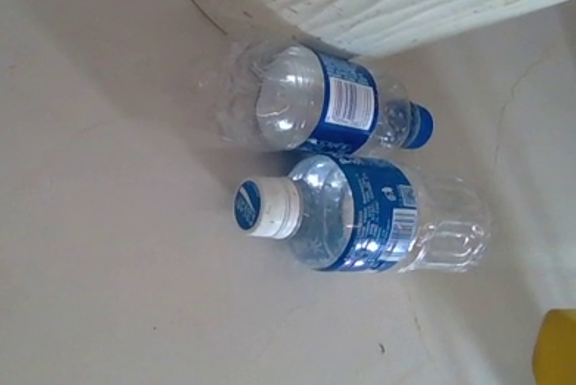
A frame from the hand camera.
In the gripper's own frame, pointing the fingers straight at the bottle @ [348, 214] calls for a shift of 0.054 m to the right and 0.092 m down.
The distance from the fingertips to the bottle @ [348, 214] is 0.201 m.
